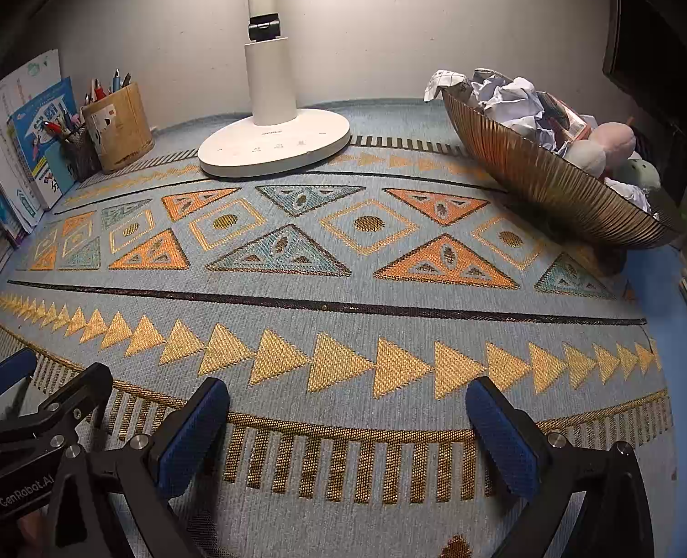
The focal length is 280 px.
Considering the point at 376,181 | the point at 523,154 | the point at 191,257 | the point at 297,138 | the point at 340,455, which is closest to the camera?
the point at 340,455

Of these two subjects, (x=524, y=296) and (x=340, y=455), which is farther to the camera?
(x=524, y=296)

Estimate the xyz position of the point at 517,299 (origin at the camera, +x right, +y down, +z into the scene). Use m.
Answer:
(0.099, 0.010, 0.138)

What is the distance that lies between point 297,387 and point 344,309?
4.4cm

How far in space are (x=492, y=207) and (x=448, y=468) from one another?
18.5cm

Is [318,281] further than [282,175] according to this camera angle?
No

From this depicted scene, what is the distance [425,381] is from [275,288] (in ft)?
0.288

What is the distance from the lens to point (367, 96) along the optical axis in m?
0.304

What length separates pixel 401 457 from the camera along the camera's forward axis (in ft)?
0.298

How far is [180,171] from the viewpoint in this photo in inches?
9.78

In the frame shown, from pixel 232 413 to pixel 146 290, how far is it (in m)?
0.103

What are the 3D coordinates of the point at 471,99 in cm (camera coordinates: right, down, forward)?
(9.9, -14.3, 17.2)

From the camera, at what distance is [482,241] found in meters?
0.168

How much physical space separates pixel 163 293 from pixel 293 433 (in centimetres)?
11.4

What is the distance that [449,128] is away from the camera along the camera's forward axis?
0.293 metres

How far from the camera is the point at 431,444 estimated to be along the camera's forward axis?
0.093m

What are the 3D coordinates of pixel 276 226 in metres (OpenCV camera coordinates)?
(-0.044, -0.034, 0.178)

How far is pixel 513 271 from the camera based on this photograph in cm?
15.2

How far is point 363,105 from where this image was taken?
12.31 inches

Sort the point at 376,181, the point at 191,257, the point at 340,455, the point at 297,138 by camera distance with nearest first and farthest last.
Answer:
the point at 340,455 → the point at 191,257 → the point at 376,181 → the point at 297,138

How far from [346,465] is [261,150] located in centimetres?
23.9

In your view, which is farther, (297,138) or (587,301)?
(297,138)

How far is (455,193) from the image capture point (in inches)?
7.99
